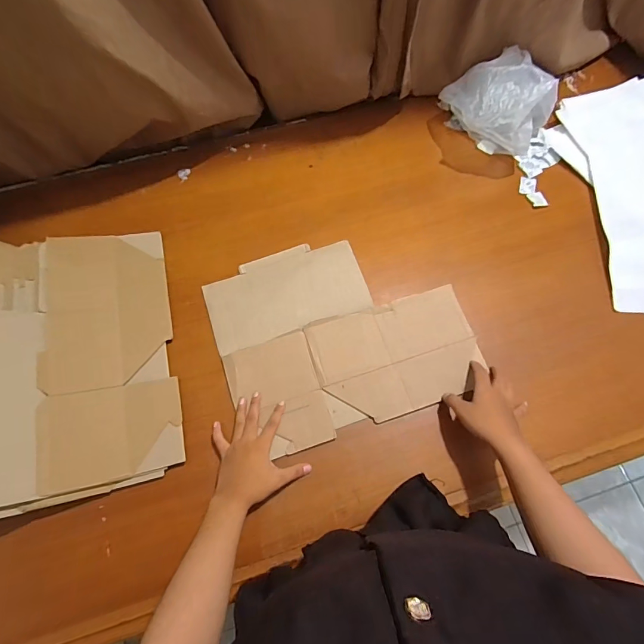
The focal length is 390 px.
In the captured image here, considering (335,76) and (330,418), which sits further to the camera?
(335,76)

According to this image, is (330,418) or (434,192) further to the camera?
(434,192)

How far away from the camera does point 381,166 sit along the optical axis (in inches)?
29.23

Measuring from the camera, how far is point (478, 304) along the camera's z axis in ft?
2.17

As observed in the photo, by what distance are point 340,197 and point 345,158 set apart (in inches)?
3.46

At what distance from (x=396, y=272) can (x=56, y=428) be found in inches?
22.36

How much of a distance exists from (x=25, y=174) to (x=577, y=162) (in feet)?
3.37

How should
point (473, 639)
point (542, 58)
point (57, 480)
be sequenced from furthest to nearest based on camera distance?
point (542, 58), point (57, 480), point (473, 639)

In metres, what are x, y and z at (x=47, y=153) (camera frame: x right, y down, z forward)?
(-0.486, -0.298, 0.690)

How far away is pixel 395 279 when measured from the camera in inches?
26.24

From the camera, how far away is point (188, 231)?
720 mm

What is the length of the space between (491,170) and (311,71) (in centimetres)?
37.2

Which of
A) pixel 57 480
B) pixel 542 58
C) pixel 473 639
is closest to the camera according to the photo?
pixel 473 639

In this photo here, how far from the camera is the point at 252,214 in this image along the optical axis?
732mm

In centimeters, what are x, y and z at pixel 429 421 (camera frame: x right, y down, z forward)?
(16.0, 15.0, 58.3)

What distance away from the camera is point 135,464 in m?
0.56

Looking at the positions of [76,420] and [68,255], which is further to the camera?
[68,255]

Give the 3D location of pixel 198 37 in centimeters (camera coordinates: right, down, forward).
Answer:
(-17.4, -40.1, 54.8)

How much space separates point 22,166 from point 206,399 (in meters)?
0.55

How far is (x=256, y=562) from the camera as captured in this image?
1.738 feet

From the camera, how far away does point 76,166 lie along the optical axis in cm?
73.4

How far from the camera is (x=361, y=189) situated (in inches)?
28.57

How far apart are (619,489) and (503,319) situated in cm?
98.1
